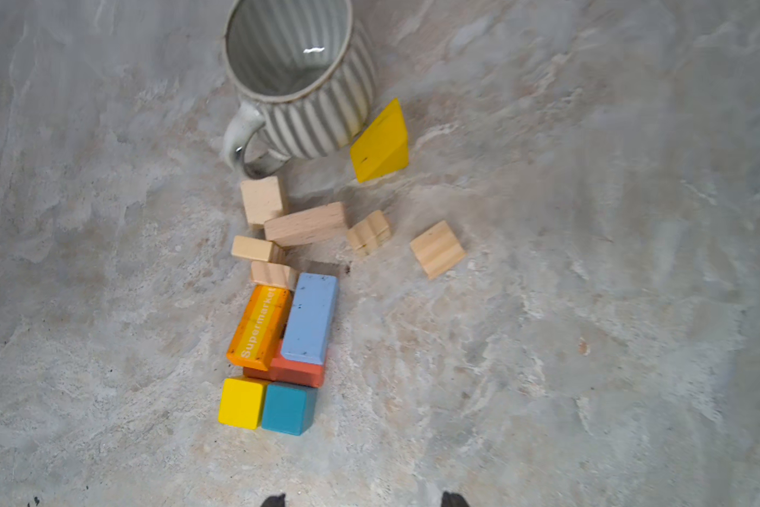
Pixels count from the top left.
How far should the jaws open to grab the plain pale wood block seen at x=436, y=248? About 1.2 in
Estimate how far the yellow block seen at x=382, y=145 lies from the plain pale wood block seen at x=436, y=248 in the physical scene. About 3.1 in
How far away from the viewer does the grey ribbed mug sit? About 10.6 in
